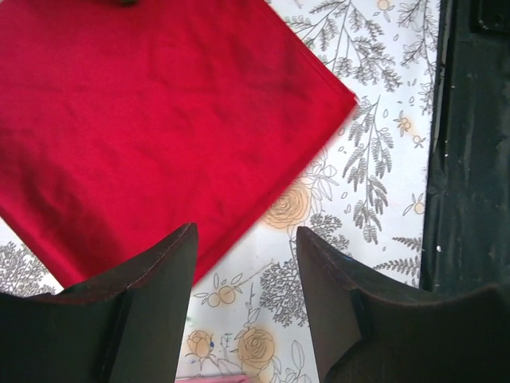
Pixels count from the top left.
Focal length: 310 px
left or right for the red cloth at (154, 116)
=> left
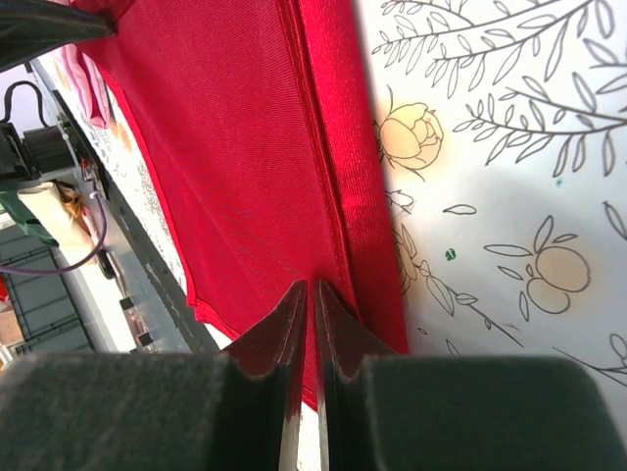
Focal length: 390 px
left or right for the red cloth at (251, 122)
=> left
